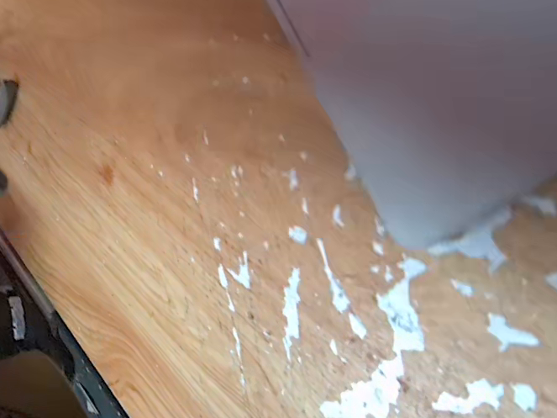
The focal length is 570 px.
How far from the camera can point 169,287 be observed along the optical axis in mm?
326

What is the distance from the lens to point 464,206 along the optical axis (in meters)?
0.22

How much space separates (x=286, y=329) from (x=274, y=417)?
39 mm

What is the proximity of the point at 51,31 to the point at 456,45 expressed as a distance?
33.2 centimetres

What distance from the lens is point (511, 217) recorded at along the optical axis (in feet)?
0.72

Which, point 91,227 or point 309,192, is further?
point 91,227

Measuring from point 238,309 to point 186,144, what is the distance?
92mm

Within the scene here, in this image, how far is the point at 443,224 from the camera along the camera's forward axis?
0.22 m

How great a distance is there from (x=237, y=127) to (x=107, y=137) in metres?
0.12

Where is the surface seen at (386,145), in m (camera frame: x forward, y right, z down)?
(0.237, 0.034, -0.021)

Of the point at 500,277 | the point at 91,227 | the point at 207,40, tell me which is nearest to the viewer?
the point at 500,277

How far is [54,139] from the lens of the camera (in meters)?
0.43

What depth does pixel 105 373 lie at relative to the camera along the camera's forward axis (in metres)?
0.37

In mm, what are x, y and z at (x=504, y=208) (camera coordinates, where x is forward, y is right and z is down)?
(221, 65, 1)

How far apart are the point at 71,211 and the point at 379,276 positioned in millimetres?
248

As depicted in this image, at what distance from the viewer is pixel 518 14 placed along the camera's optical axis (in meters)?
0.21

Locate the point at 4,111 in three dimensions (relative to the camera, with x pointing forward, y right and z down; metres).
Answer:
(0.485, -0.248, -0.088)

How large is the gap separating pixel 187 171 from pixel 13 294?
23.7cm

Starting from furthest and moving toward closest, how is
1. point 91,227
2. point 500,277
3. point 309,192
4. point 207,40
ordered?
point 91,227 > point 207,40 > point 309,192 > point 500,277

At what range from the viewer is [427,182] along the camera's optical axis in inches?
8.90

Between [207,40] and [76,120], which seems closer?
[207,40]

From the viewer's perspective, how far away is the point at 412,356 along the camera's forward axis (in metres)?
0.24

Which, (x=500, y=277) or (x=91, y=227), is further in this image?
(x=91, y=227)
